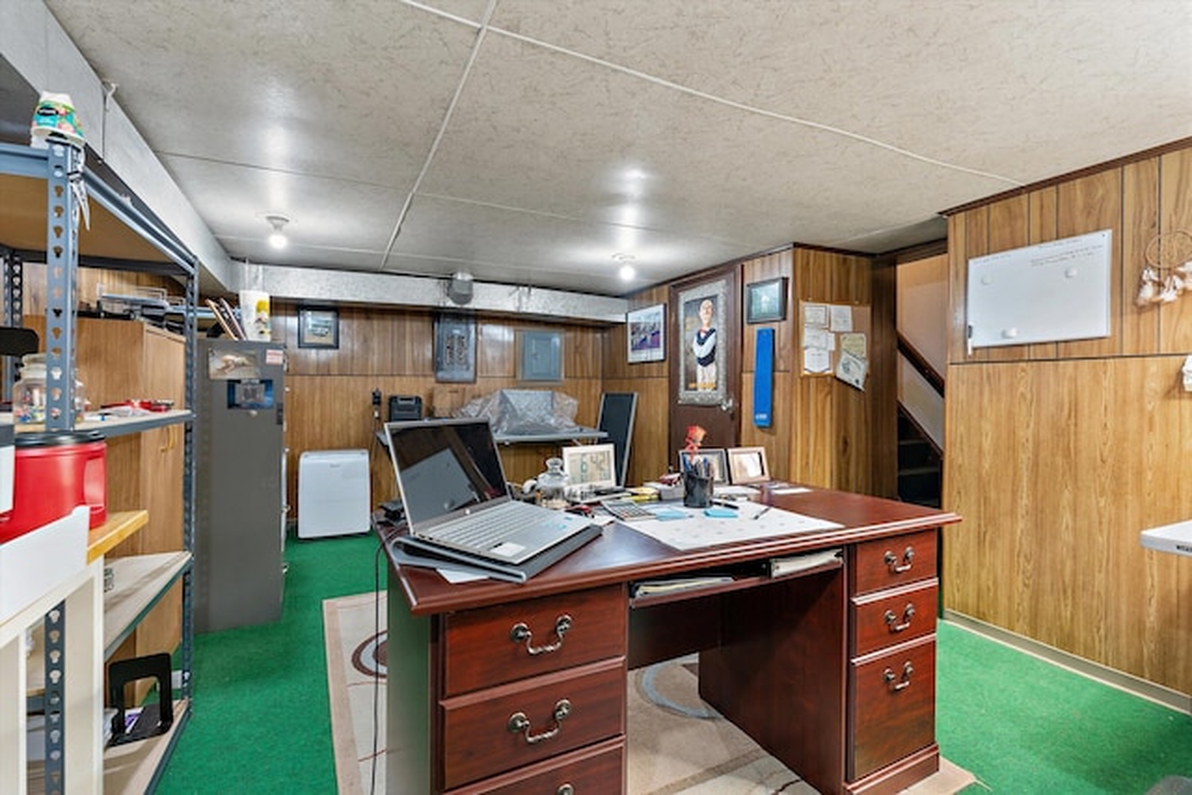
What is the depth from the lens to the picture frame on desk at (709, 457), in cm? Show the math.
Opposite edges: (678, 467), (727, 467)
Actual size across the view: about 20.1 cm
Size in the image = 727 - 678 = 49 px
Focal length: about 540 px
Distance = focal length * actual size / size in the image = 540 * 20.1 / 49 = 221.5 cm
